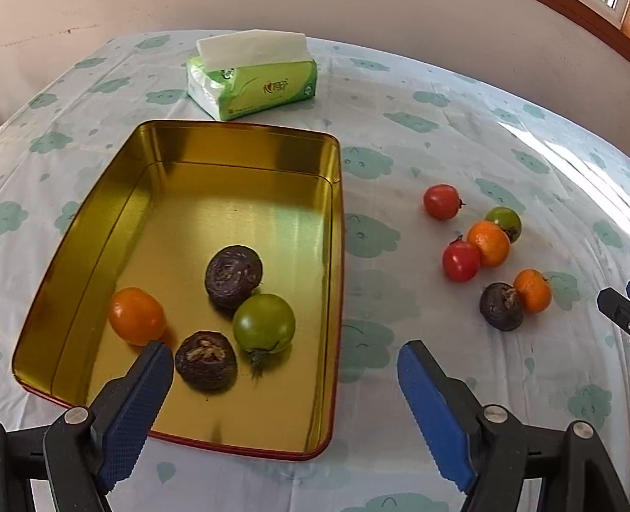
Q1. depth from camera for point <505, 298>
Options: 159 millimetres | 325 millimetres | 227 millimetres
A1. 227 millimetres

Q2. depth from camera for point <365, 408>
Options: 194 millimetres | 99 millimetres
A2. 194 millimetres

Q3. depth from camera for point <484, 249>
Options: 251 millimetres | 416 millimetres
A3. 251 millimetres

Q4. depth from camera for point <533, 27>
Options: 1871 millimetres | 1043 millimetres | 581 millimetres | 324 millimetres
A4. 581 millimetres

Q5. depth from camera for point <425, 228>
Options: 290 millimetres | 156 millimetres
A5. 290 millimetres

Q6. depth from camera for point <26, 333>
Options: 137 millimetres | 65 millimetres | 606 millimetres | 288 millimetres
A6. 137 millimetres

